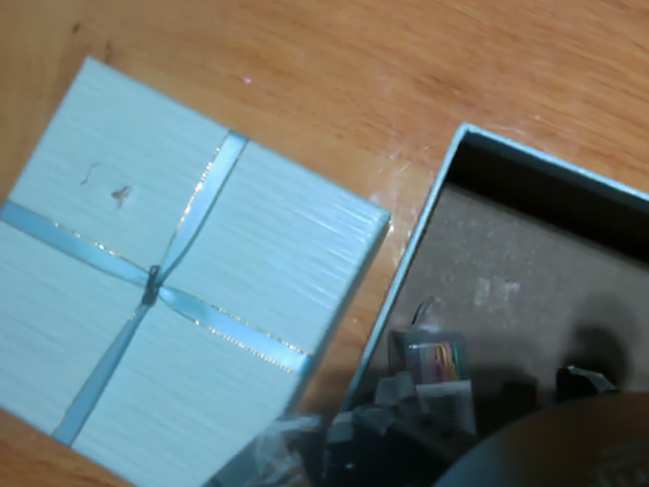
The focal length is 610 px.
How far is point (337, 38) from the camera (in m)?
0.30
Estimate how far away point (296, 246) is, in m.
0.26
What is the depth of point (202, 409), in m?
0.25
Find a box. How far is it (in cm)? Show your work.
Pixel: (141, 317)
Endpoints: (68, 446), (244, 136)
Size in pixels = √((244 − 68)² + (446 − 136)²) = 356 px
Physical size ≈ 14.7 cm
Distance from the camera = focal length × physical size ÷ size in pixels = 610 × 14.7 ÷ 356 = 25.2 cm
